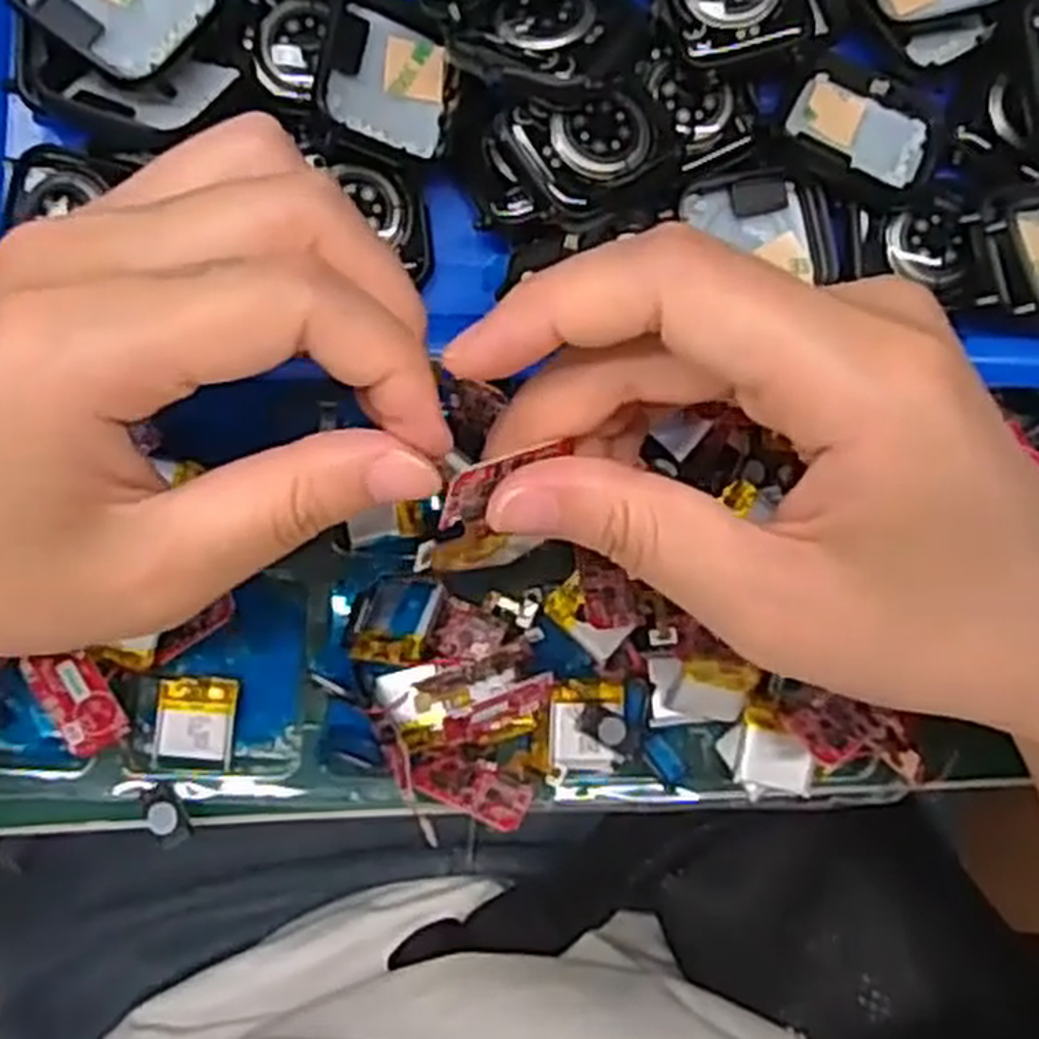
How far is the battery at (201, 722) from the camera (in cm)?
26.6
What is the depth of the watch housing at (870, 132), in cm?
28.0
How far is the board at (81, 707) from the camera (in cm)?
25.7
